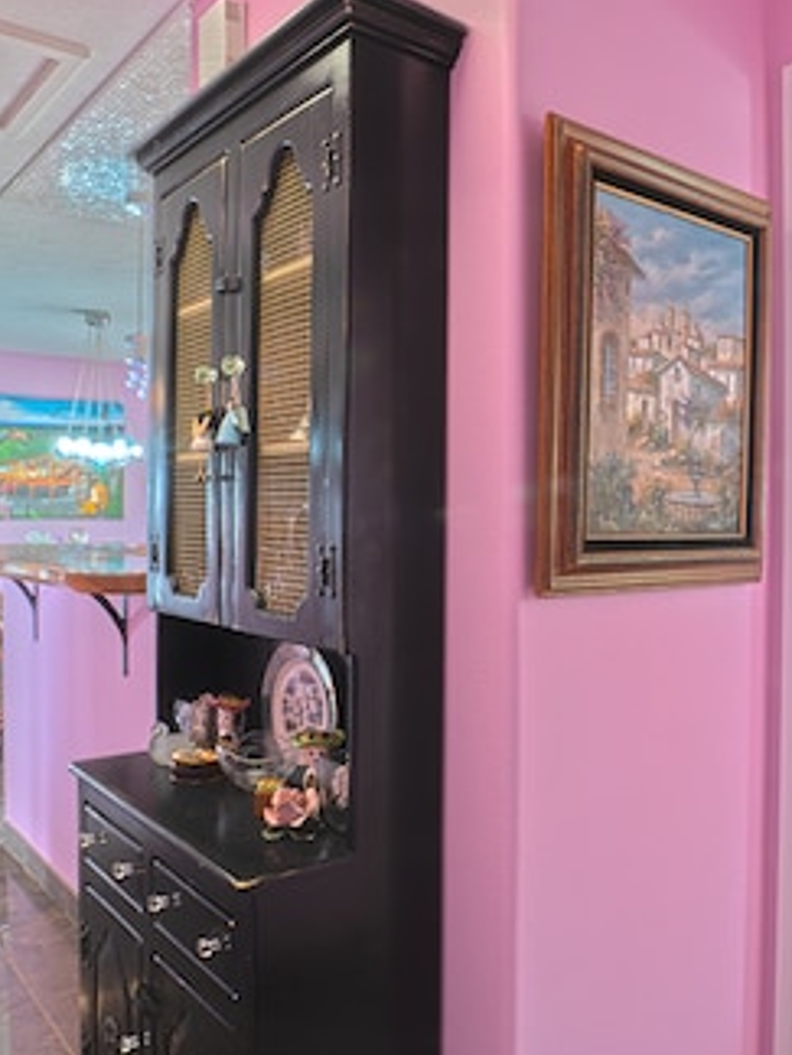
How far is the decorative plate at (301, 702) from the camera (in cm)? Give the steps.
Endpoints: (289, 643), (302, 759)
Actual span ≈ 24.0 cm
Span in the image = √((302 − 289)² + (759 − 643)²) = 117 px
Focal length ≈ 930 px
Depth = focal length × actual span ÷ span in the image = 930 × 24.0 ÷ 117 = 190.8 cm
